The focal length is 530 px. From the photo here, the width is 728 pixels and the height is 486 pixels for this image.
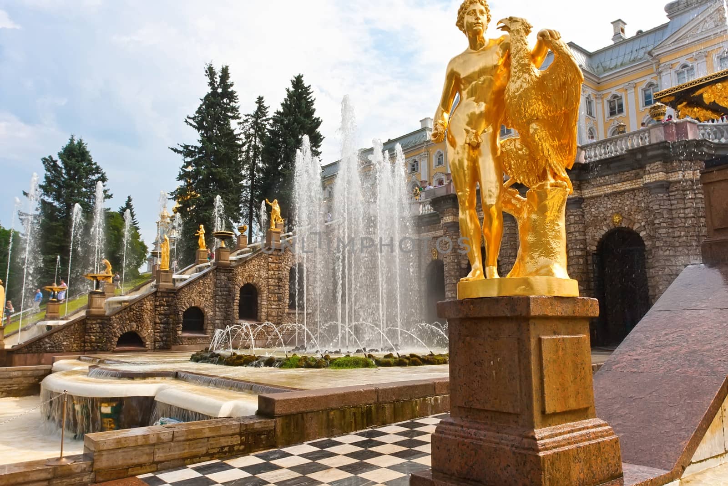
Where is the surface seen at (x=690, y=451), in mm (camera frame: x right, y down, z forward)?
(2247, 1431, 3635)

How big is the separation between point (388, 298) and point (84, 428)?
54.1ft

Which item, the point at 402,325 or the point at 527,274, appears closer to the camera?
the point at 527,274

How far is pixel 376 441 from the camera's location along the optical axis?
541 cm

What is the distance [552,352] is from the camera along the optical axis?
320cm

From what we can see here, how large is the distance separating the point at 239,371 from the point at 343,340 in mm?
10728

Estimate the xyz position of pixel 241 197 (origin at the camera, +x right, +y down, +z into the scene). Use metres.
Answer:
(-9.07, -3.38, 39.22)

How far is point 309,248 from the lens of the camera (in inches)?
1048

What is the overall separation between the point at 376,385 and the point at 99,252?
3667cm

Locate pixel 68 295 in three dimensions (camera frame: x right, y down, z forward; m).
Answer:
(-19.55, 3.49, 34.94)

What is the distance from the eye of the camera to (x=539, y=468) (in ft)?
9.53

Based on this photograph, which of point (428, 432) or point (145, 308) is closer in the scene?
point (428, 432)

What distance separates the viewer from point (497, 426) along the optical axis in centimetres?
320

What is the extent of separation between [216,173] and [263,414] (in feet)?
101

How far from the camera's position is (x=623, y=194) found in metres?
17.5

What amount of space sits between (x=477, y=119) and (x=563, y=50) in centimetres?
74

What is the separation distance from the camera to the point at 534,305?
3.13 m

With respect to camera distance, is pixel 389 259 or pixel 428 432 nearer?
pixel 428 432

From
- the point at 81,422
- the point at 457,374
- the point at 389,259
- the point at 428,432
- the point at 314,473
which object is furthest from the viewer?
the point at 389,259

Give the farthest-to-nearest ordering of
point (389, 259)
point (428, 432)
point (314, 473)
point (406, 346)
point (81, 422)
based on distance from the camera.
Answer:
point (389, 259), point (406, 346), point (81, 422), point (428, 432), point (314, 473)

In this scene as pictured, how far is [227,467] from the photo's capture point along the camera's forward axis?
4.56 meters

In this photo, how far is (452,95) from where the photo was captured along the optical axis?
438cm

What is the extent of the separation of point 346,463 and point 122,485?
1.78 meters
